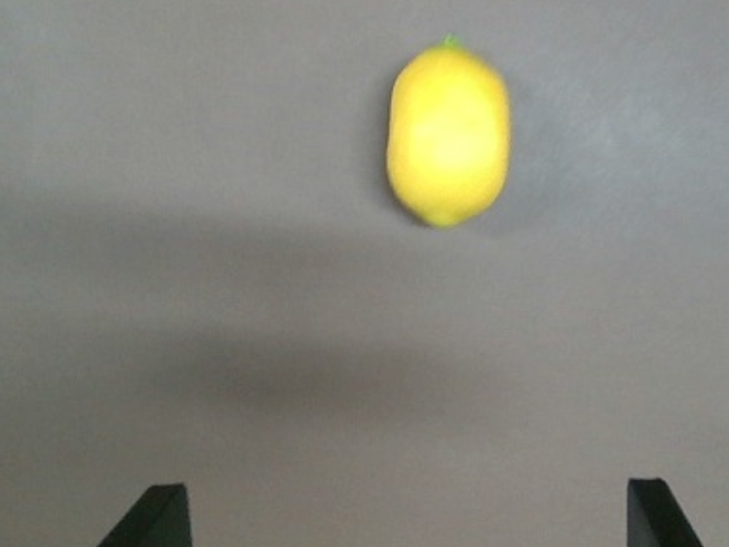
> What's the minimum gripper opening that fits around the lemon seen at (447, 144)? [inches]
2.1in
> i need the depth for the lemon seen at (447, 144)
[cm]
32.9cm
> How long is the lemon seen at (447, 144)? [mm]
85mm
